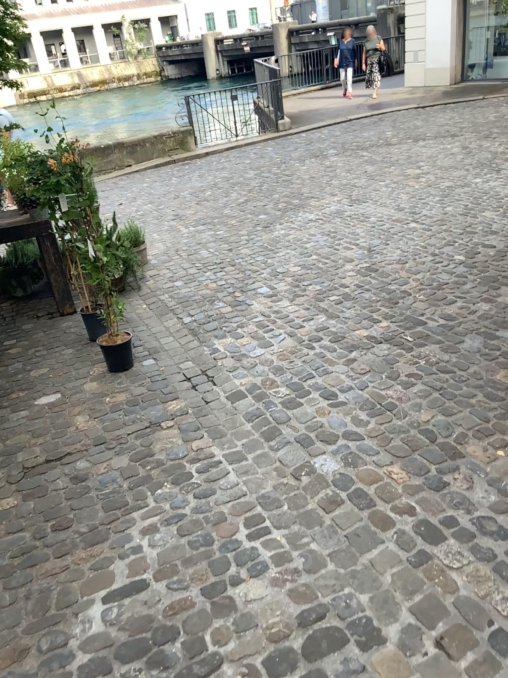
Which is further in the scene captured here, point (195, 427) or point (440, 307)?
point (440, 307)

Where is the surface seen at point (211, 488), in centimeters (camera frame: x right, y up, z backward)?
(-17, -61, -233)

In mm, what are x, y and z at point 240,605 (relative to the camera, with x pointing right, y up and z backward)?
(-42, -835, -1784)

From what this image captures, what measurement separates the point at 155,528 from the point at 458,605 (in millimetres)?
1079

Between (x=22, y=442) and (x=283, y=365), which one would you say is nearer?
(x=22, y=442)

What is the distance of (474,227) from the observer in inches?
189

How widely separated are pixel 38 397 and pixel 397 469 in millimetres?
2037

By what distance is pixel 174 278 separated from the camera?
4774 millimetres

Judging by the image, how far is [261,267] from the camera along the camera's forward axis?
4677 mm

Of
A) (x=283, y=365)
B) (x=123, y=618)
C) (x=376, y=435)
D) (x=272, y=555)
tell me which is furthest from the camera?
(x=283, y=365)

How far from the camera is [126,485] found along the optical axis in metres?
2.39

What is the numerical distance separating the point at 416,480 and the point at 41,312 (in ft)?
11.3

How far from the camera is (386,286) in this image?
13.1 feet

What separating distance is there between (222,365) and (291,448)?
93cm

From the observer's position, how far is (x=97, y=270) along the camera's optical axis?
3.25 m

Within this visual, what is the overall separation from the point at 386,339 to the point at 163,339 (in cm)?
145

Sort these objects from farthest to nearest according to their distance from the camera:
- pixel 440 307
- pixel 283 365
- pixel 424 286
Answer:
pixel 424 286 → pixel 440 307 → pixel 283 365

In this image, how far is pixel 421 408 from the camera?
2.63m

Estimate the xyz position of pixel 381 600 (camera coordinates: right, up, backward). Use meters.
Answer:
(0.39, -0.80, -1.75)

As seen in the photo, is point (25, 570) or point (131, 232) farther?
point (131, 232)

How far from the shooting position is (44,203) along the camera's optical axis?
11.5 feet

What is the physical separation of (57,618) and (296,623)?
2.51ft

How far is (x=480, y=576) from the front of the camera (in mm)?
1771
